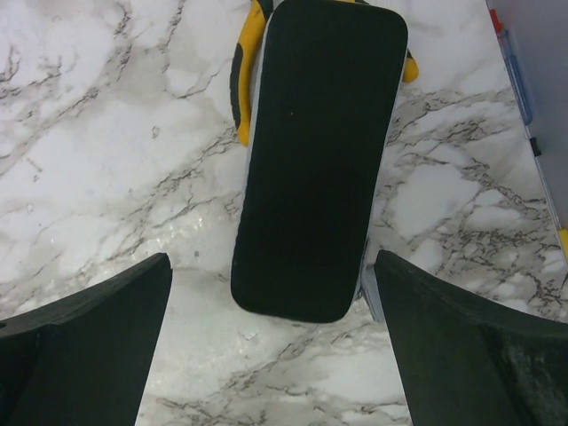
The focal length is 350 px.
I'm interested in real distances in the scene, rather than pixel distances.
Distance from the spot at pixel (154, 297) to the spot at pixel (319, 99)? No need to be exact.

0.12 m.

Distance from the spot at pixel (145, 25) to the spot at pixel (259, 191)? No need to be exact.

0.14 m.

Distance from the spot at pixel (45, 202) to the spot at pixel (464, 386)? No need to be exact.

0.26 m.

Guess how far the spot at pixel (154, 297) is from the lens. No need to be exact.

0.13 m.

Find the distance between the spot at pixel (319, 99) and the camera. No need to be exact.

0.18 m.

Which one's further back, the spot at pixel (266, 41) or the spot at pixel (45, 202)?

The spot at pixel (45, 202).

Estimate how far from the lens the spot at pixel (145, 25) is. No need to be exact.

0.22 m.

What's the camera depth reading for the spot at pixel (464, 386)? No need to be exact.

0.08 m.

